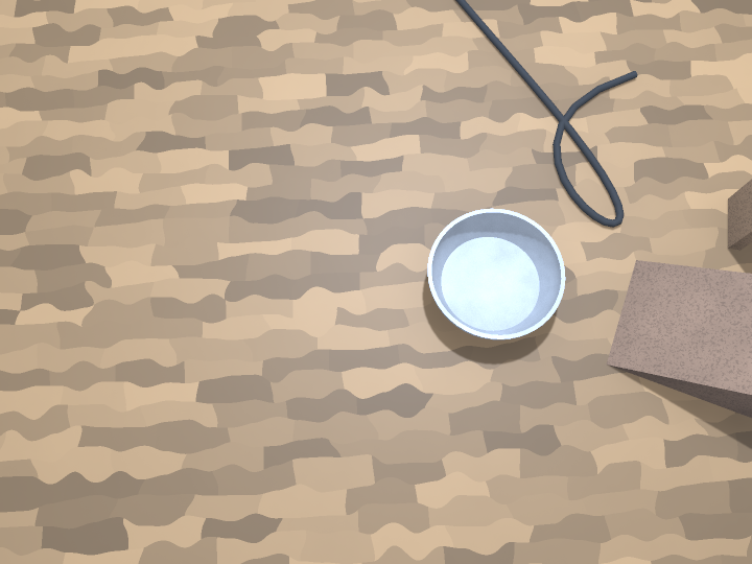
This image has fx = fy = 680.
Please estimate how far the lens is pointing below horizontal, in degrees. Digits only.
72

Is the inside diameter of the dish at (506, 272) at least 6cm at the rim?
Yes.

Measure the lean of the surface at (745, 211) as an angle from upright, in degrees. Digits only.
0

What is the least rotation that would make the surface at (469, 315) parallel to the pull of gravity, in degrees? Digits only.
90

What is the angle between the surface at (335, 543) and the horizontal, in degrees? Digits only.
0

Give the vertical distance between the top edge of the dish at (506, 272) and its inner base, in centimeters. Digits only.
3

